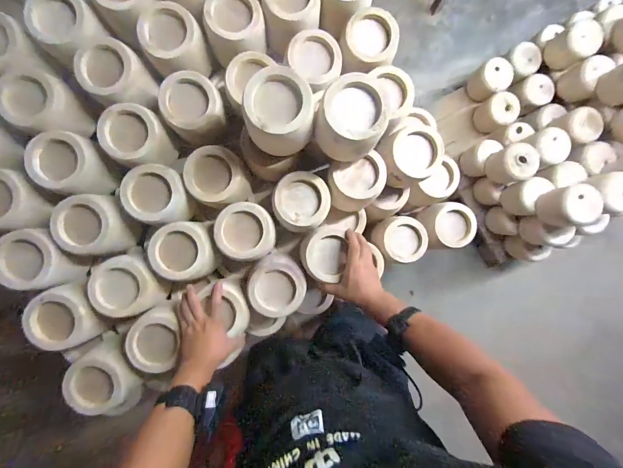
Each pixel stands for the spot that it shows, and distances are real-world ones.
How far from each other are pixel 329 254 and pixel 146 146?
0.459 metres

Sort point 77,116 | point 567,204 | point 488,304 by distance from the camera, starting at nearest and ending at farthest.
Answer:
1. point 77,116
2. point 567,204
3. point 488,304

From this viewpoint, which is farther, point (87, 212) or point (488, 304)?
point (488, 304)

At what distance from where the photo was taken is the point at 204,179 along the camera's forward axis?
2.134 ft

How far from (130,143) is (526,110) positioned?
1.380m

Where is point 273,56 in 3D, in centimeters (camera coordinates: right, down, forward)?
(-10.1, -46.9, 78.2)

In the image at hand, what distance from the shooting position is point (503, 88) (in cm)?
112.5

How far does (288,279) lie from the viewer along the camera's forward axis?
0.654m

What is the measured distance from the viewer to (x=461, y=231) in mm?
811

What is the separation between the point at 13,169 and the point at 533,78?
159.5 centimetres

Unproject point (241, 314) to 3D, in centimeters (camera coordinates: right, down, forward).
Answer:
(-15.2, 17.5, 64.6)

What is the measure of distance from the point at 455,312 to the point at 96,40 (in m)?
1.823

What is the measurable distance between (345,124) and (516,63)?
1.034 metres

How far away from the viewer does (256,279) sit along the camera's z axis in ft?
2.123

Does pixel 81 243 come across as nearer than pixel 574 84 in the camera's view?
Yes

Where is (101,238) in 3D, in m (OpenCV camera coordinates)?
(-0.437, 0.010, 0.615)

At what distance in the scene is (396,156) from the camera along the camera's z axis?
66.2 cm

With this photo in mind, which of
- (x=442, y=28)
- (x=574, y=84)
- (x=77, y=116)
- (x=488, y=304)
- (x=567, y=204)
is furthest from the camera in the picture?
(x=488, y=304)

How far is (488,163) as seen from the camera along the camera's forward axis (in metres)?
1.123

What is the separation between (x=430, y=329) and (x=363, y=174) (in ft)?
1.154

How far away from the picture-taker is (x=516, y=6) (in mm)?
1273

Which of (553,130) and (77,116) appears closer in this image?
(77,116)

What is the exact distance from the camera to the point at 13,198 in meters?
0.609
